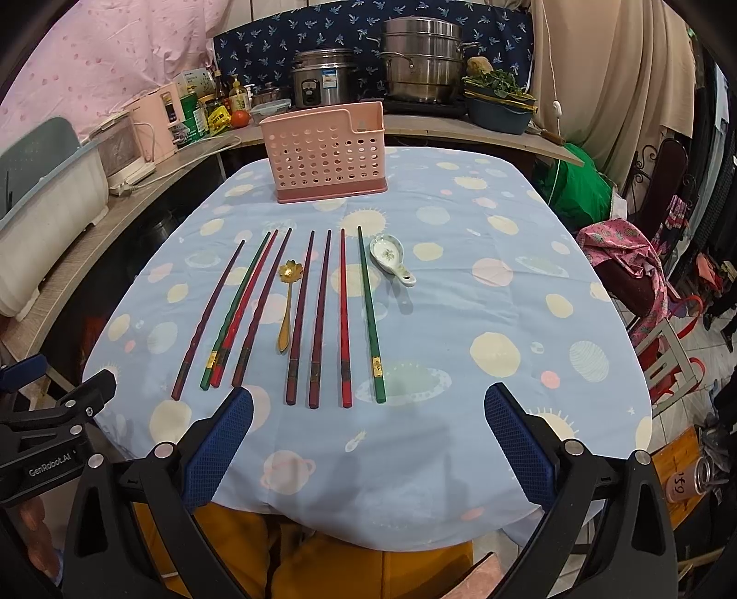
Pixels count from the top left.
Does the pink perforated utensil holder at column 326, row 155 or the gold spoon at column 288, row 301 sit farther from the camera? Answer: the pink perforated utensil holder
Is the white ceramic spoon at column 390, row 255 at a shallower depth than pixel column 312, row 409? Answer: nope
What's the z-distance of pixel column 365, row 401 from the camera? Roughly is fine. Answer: 214 mm
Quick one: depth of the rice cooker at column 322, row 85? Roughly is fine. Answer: 770 mm
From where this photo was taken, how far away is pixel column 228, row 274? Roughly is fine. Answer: 327 mm
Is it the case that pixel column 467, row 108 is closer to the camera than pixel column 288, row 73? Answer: yep
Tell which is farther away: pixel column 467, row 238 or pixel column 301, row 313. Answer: pixel column 467, row 238
